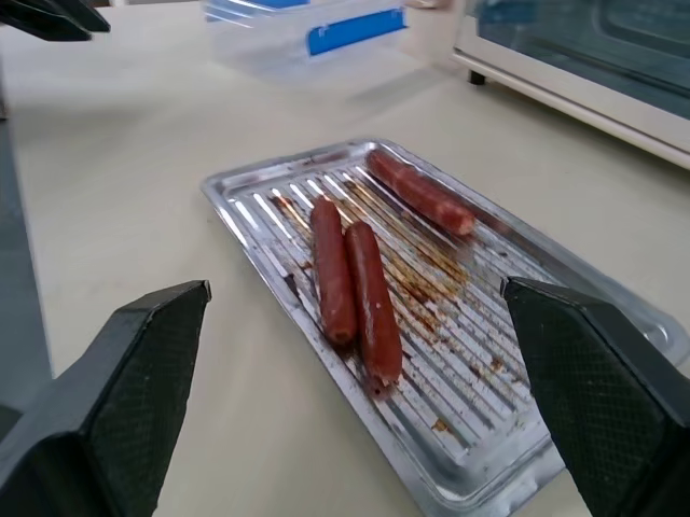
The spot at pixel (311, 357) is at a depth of 190 millimetres.
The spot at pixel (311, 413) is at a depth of 169 millimetres.
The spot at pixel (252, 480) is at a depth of 149 millimetres.
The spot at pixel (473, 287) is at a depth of 217 millimetres.
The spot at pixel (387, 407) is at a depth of 165 millimetres.
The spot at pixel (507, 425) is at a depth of 162 millimetres.
